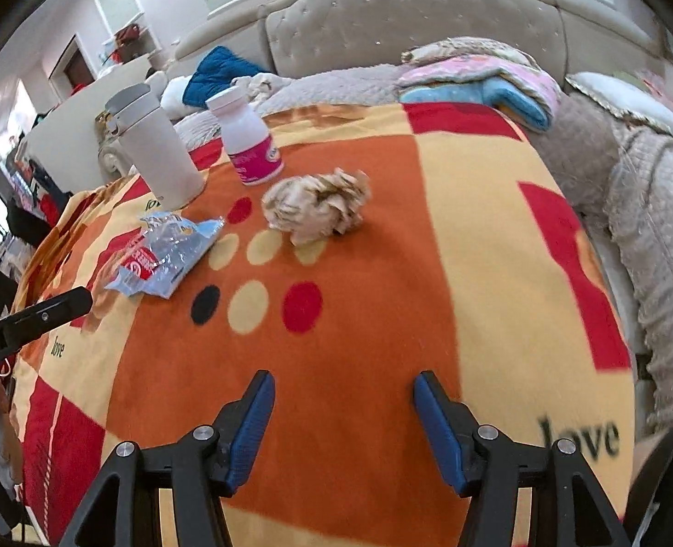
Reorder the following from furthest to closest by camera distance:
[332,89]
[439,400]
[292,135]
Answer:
[332,89], [292,135], [439,400]

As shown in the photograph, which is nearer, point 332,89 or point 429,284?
point 429,284

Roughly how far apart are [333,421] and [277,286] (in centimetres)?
9.5

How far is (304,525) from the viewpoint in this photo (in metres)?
0.088

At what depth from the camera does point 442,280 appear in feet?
0.484

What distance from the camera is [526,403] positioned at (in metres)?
0.100

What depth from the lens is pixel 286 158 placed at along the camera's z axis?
30.2 cm

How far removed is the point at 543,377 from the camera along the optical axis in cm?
10.4

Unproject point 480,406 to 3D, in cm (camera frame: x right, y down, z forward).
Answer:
(6.5, 5.8, 10.5)

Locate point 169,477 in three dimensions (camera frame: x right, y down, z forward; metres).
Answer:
(-0.049, 0.056, 0.055)

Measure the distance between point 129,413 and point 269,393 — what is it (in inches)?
5.64

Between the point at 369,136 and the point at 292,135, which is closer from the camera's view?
the point at 369,136

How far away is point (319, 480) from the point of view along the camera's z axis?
0.102 meters

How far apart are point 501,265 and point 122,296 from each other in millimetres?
332

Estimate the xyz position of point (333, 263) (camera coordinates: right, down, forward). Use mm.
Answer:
(-2, -6, 179)

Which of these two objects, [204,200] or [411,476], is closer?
[411,476]

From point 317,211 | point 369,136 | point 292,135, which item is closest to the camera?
point 317,211

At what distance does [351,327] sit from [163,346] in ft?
0.472

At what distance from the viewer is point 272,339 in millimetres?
158

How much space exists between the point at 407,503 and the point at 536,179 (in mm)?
261

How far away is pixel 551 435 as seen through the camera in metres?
0.086

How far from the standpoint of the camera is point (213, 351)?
6.47 inches

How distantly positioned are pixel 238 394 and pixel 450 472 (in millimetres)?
119
